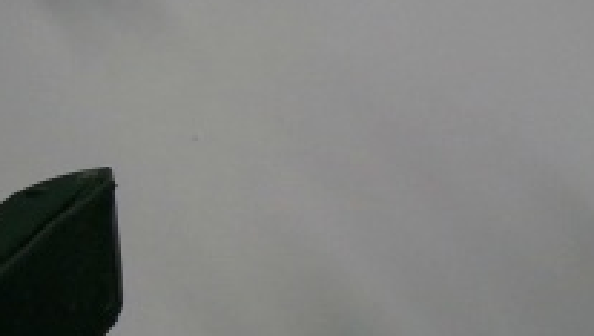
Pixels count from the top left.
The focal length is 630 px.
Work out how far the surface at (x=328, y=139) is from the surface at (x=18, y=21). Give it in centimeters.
17.0

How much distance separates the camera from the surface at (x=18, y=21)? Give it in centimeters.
30.4

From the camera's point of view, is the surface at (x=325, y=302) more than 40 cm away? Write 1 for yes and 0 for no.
0

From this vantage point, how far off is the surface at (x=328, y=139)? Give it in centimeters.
23.3

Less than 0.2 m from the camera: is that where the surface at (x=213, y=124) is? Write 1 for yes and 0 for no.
0

